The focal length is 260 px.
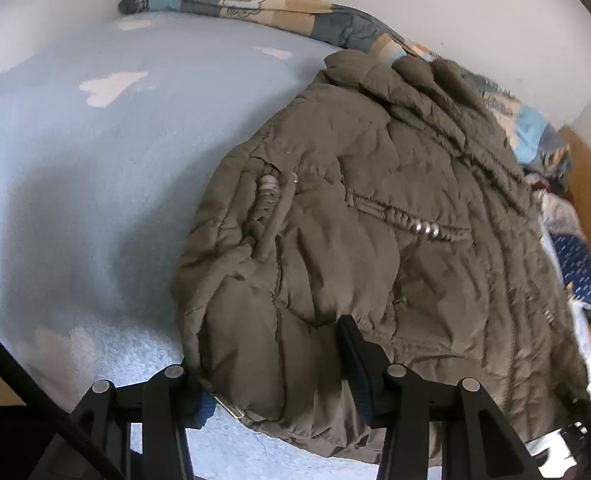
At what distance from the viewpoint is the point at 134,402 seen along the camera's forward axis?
0.179ft

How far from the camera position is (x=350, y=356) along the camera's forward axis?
0.276 ft

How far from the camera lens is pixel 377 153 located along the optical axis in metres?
0.203

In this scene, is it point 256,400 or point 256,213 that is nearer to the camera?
point 256,400

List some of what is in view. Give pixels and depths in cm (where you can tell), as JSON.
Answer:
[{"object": "bed", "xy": [77, 192], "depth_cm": 12.9}, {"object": "white wall", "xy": [476, 19]}, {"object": "patterned quilt", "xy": [245, 3]}, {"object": "jacket", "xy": [363, 234], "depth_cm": 14.7}]

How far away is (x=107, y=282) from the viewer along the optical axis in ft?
0.348

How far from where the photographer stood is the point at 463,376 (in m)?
0.114

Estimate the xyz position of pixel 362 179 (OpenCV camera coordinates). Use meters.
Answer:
(0.046, -0.041, 0.168)

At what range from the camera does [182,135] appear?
18.8 centimetres

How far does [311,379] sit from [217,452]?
77 millimetres

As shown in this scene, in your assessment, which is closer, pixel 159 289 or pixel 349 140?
pixel 159 289

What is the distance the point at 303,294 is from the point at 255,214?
43 mm

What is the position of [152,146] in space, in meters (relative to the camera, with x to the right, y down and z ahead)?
(-0.112, -0.076, 0.173)

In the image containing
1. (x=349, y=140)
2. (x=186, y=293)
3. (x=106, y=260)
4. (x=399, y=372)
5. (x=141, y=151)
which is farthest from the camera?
(x=349, y=140)

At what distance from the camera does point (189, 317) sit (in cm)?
8.4

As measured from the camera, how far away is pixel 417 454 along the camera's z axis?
1.48 inches

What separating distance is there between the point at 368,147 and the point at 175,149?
0.157 m

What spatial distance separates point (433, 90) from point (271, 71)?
22.6 centimetres
